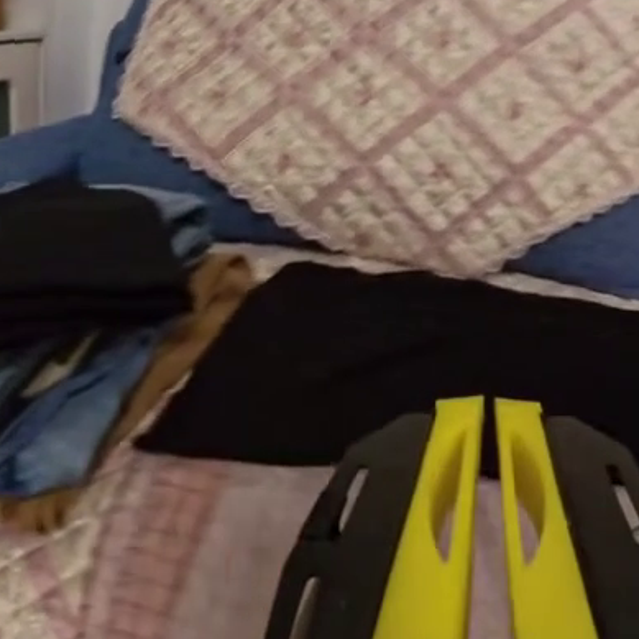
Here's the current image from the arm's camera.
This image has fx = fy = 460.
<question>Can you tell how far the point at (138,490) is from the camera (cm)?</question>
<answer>44.8 centimetres.</answer>
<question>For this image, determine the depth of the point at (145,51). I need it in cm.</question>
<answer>97.3 centimetres.</answer>
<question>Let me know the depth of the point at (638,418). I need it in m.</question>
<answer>0.497 metres.</answer>
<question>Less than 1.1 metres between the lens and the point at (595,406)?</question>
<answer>Yep.</answer>
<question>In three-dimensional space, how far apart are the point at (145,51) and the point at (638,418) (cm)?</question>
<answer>120.7 centimetres.</answer>
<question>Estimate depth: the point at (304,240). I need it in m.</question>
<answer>0.951 metres.</answer>
